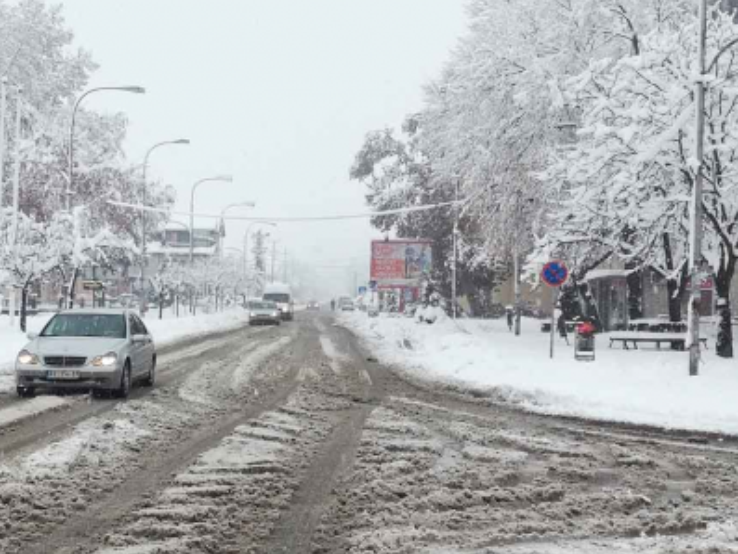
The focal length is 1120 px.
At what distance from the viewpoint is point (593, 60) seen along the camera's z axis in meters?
31.6

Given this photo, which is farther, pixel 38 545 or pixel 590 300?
pixel 590 300

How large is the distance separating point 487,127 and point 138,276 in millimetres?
33445

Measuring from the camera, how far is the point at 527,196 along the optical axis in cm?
3674

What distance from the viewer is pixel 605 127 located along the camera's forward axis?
28.1 meters

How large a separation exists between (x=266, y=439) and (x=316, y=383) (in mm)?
8217

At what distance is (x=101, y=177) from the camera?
60.3 m

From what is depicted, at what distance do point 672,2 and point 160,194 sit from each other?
4691 cm

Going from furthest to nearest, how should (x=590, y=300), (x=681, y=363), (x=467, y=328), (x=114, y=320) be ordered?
(x=467, y=328) > (x=590, y=300) > (x=681, y=363) > (x=114, y=320)

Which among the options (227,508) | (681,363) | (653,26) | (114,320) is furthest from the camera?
(653,26)

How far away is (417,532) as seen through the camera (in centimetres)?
747

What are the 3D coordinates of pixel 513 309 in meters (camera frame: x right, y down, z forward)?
(6.64, 1.54, 53.34)

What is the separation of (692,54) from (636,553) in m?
25.9

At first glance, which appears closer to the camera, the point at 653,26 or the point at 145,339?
the point at 145,339

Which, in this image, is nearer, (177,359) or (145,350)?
(145,350)

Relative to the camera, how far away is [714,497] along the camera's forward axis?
9525 mm

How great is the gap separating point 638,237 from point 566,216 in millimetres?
2038

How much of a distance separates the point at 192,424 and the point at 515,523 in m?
6.33

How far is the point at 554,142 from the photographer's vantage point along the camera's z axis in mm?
35451

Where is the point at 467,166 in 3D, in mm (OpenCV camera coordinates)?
(3290, -3767, 39069)

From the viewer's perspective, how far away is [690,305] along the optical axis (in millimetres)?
22251

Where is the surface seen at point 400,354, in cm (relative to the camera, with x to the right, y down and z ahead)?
(88, 225, 3288)

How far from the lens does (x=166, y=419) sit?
14.0 metres
